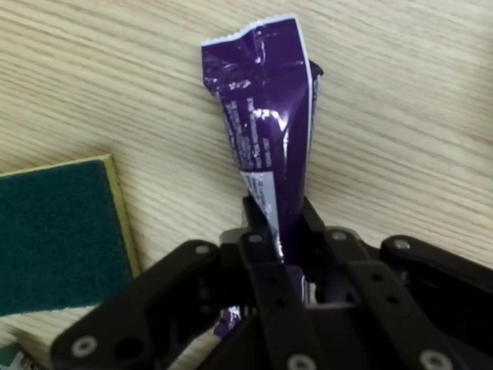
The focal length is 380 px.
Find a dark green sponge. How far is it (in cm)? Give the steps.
Position in the image: (18, 235)
Edges: (5, 174), (30, 311)
Size in the image = sqrt((30 - 5)^2 + (311 - 174)^2) = 139 px
Real size ≈ 7.0 cm
Distance = focal length * real size / size in the image = 380 * 7.0 / 139 = 19.1 cm
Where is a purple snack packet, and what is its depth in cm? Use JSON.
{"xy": [260, 73], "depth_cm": 13.1}
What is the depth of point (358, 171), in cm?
17.2
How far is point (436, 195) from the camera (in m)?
0.17
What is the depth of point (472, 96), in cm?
15.9
